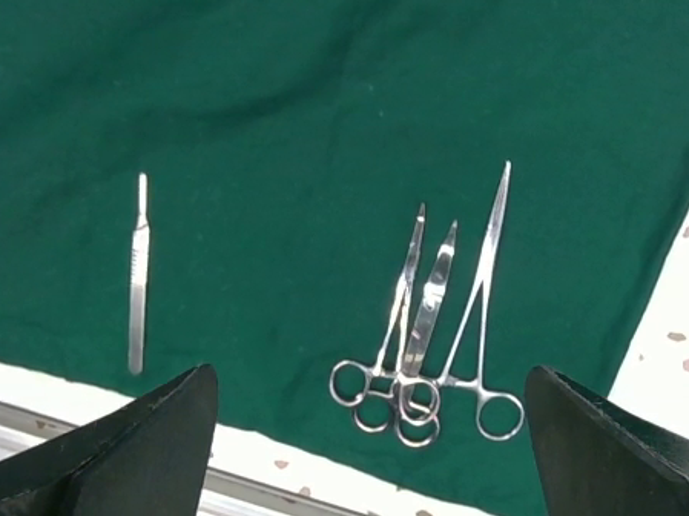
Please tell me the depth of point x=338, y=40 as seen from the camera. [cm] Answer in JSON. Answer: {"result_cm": 30.9}
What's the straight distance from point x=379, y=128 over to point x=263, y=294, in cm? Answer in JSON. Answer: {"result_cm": 11.5}
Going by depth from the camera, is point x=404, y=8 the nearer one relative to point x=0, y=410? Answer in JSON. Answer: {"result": true}
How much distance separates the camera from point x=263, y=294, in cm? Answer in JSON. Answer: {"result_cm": 35.3}
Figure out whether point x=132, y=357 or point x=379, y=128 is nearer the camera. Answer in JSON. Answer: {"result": "point x=379, y=128"}
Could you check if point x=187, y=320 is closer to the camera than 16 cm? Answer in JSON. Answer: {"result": false}
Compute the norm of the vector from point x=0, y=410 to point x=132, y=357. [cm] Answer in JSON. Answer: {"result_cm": 11.8}
